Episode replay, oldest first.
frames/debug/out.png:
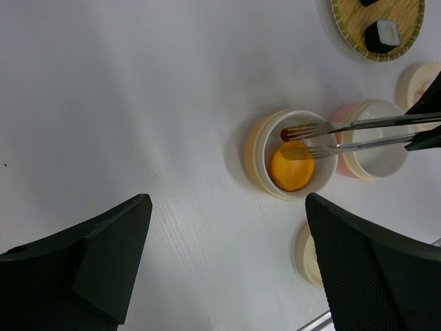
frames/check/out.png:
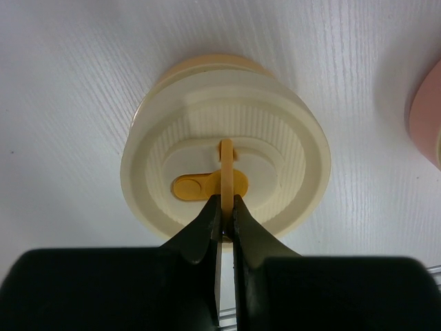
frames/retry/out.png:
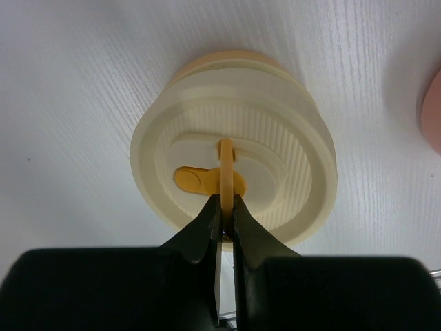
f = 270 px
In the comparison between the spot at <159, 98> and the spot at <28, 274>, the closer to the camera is the spot at <28, 274>.
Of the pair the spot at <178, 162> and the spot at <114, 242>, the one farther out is the spot at <114, 242>.
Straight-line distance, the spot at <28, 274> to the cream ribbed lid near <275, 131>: 11.7cm.
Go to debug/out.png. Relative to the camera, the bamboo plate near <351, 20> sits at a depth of 39.1cm.
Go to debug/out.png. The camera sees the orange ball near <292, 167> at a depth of 34.3cm.
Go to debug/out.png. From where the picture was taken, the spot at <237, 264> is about 36.9cm away.
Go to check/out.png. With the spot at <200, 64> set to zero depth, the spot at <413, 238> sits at 14.0cm.
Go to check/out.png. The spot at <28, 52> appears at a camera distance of 17.6cm.
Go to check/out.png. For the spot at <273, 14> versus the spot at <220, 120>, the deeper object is the spot at <273, 14>.
